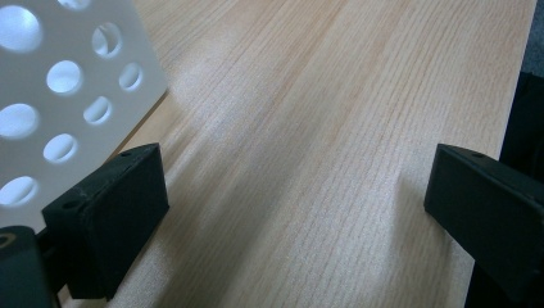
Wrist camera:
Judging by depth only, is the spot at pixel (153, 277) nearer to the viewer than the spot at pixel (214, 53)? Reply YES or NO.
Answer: YES.
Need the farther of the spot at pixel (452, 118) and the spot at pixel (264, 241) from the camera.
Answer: The spot at pixel (452, 118).
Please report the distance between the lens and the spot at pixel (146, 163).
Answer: 7.7 cm.
